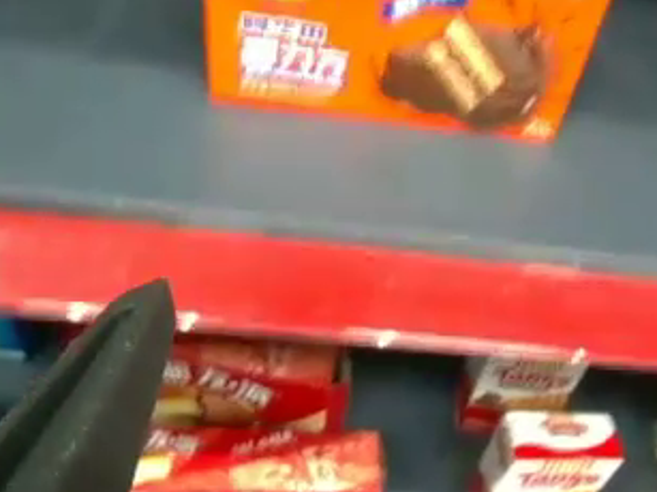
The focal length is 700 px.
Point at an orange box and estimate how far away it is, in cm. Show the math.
Location: (426, 35)
Edge pixels: (208, 41), (591, 41)
Size in pixels = 591 - 208 = 383 px
Actual size ≈ 17.8 cm
Distance = focal length · actual size / size in pixels = 700 · 17.8 / 383 = 32.5 cm
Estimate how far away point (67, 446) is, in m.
0.085
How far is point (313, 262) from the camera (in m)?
0.299
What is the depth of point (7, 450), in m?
0.084
